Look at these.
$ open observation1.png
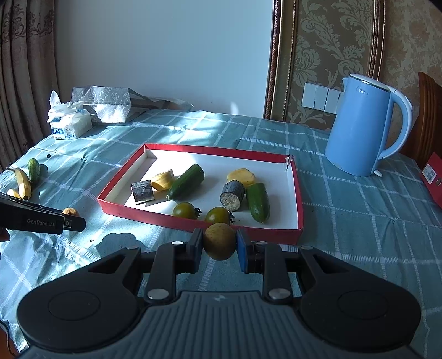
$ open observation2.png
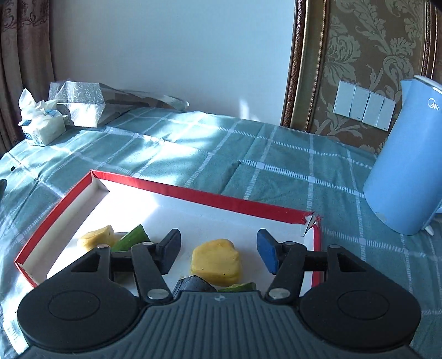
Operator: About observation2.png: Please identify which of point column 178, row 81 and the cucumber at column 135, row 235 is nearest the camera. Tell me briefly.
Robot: It looks like the cucumber at column 135, row 235 is nearer.
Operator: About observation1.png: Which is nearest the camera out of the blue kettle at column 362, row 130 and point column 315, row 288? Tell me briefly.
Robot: Point column 315, row 288.
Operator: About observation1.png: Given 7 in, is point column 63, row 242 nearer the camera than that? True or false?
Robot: False.
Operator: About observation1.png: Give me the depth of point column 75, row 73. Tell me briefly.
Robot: 33.3 in.
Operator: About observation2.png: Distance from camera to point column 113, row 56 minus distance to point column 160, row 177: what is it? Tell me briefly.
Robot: Estimated 12.3 in.
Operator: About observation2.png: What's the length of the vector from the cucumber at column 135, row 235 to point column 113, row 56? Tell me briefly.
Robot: Roughly 31.2 in.
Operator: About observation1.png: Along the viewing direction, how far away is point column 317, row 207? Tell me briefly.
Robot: I'd estimate 13.2 in.
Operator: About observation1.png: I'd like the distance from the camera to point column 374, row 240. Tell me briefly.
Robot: The depth is 10.6 in.
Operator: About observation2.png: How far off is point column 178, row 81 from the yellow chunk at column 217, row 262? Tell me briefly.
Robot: roughly 24.1 in
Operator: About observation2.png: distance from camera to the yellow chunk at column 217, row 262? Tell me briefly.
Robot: 7.1 in or so.
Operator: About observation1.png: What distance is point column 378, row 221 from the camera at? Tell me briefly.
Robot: 11.7 in, roughly.
